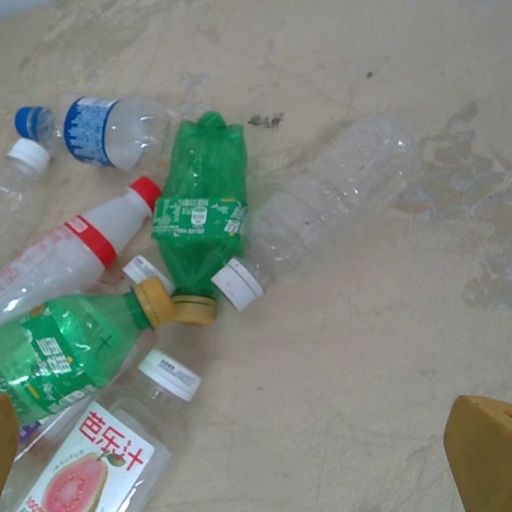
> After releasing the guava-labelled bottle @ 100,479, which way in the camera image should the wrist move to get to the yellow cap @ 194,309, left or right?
Right.
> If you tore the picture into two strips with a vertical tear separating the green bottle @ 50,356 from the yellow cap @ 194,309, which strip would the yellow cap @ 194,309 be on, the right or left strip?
Right.
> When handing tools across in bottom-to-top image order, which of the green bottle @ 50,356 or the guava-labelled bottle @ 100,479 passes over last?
The green bottle.
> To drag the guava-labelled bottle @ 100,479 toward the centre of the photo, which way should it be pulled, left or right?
Right.
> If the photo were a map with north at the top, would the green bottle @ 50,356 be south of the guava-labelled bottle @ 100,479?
No.
